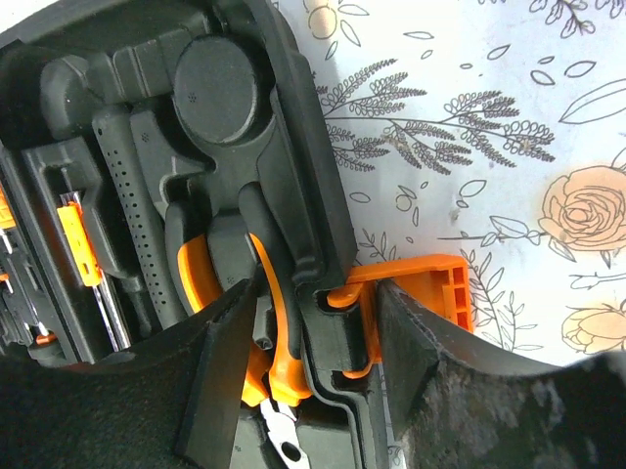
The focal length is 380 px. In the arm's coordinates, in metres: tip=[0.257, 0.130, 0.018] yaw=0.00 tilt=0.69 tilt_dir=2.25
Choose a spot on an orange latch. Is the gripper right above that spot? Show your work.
Orange latch: at (433, 278)
Going straight down, the gripper lands at: (314, 286)
Error right in the picture ≈ 0.043 m
Error up in the picture ≈ 0.008 m
Picture right, in the arm's axes = (cos(yaw), sin(yaw)) = (cos(0.00), sin(0.00)) = (1.000, 0.000)
Picture up, in the arm's axes = (-sin(yaw), cos(yaw)) = (0.000, 1.000)
Move = error right × picture right + error up × picture up = 0.043 × (1.000, 0.000) + 0.008 × (0.000, 1.000) = (0.043, 0.008) m
Goal = tip + move = (0.257, 0.130) + (0.043, 0.008) = (0.300, 0.138) m
Length of the move = √(0.043² + 0.008²) = 0.044 m
Lined up (within 0.02 m)? 0.044 ≥ 0.02, so no
